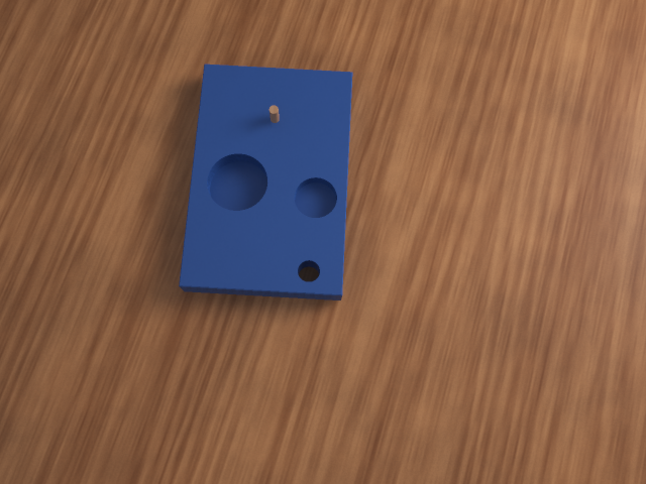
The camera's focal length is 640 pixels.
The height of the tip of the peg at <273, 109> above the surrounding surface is 0.012 m.
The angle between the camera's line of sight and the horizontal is 75°.
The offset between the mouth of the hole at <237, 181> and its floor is 0.012 m.
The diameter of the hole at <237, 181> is 0.035 m.
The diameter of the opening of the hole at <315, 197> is 0.025 m.
